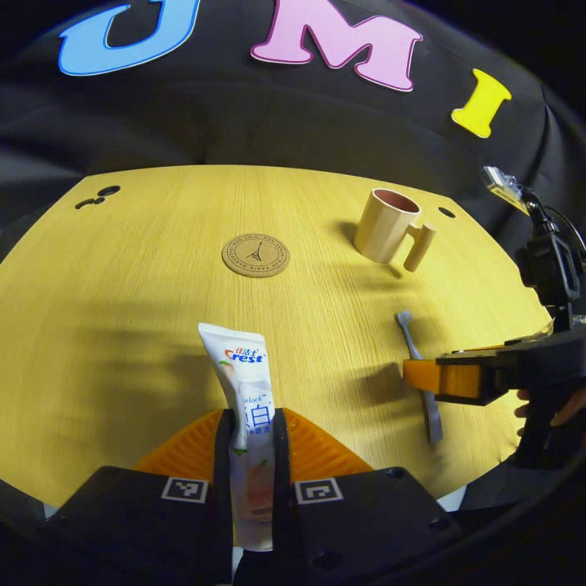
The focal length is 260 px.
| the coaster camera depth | 0.339 meters. |
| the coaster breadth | 0.090 meters. |
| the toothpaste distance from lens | 0.121 meters. |
